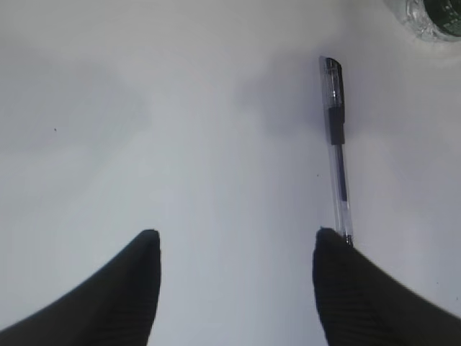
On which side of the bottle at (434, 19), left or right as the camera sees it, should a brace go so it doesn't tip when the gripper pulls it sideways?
left
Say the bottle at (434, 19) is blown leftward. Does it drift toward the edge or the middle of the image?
the middle
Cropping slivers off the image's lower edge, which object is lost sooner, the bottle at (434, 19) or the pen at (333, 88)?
the pen
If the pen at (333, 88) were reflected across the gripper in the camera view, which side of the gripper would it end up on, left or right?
left
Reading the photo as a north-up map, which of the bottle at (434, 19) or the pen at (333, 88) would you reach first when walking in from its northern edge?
the bottle
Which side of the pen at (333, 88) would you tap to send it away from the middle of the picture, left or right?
left
